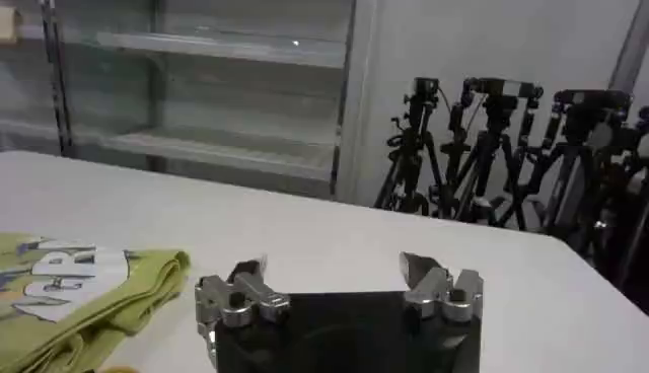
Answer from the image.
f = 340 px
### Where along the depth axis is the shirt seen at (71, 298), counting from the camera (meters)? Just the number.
0.322

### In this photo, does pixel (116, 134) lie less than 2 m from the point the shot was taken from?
Yes.

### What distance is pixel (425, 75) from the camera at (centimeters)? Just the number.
149.9

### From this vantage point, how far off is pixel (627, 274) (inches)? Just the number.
43.4

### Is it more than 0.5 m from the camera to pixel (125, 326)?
No.

